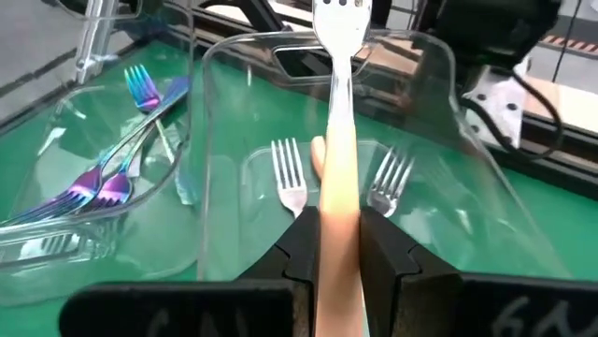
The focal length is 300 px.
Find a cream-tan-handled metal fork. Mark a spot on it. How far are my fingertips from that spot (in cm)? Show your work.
Where the fingertips would meet: at (331, 221), depth ≈ 10.9 cm
Cream-tan-handled metal fork: at (291, 186), depth ≈ 25.9 cm
Ahead = object depth - fingertip depth = 25.9 - 10.9 = 15.0 cm
Right of the fingertips ≈ -1.9 cm
Down from the fingertips ≈ -0.4 cm
Total distance = √(ahead² + right² + down²) = √(15.0² + (-1.9)² + (-0.4)²) = 15.1 cm
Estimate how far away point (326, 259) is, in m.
0.093
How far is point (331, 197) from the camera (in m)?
0.102
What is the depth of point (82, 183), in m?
0.246
